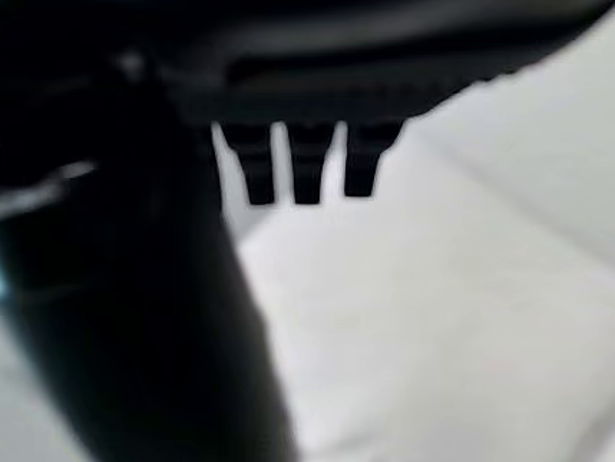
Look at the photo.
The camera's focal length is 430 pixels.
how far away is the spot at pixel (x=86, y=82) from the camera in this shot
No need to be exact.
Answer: 0.06 m.
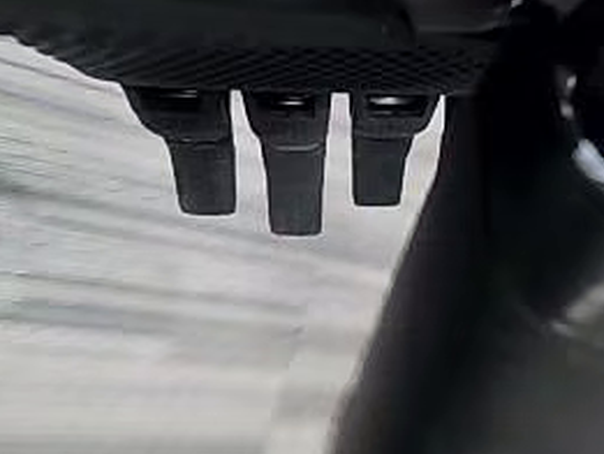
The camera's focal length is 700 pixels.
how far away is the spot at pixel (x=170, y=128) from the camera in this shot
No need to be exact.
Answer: 0.12 m.
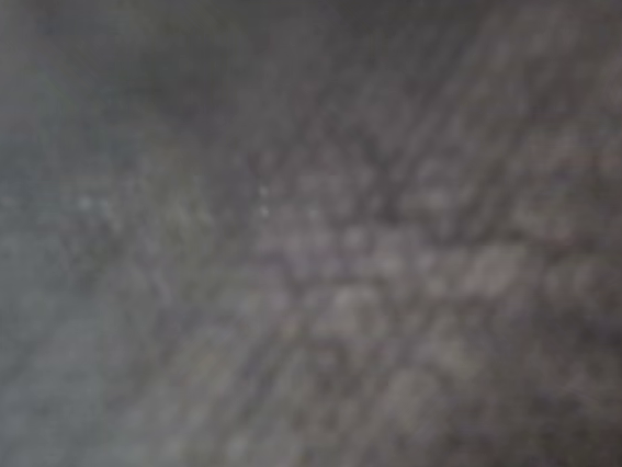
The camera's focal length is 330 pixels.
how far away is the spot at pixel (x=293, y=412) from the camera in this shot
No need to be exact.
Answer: 0.06 m.
